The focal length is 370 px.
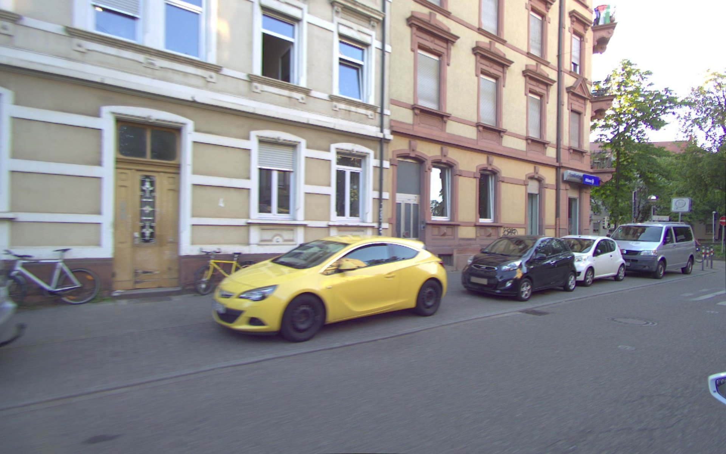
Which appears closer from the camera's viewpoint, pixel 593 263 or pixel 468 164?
pixel 593 263

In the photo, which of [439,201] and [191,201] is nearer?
[191,201]

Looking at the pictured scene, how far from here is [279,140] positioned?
33.3 feet

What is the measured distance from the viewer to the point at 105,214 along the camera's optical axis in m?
7.76

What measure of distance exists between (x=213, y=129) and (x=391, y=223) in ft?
19.6

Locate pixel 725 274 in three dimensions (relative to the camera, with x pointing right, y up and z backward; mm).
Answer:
(12974, -1547, -13412)

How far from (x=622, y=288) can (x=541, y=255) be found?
3177 mm

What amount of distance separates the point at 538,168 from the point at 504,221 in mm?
3573

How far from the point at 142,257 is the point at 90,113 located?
10.0 feet

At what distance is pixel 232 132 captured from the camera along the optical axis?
30.5 ft

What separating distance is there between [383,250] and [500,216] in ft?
34.9

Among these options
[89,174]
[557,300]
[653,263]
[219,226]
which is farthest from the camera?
[653,263]

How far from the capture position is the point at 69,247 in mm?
7409

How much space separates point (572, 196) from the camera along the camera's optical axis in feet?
64.4

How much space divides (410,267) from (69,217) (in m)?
6.78

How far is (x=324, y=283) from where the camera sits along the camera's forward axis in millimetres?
5599

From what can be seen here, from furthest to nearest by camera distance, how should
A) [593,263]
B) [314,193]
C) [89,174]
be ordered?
[593,263] → [314,193] → [89,174]

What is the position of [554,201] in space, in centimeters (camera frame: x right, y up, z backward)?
(913, 133, -1799)

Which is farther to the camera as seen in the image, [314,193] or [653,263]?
[653,263]

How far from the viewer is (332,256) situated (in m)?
6.26

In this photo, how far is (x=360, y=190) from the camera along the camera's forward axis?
38.6ft

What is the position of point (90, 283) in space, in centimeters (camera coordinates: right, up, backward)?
(-556, -104, -752)

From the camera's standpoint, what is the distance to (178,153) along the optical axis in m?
8.62
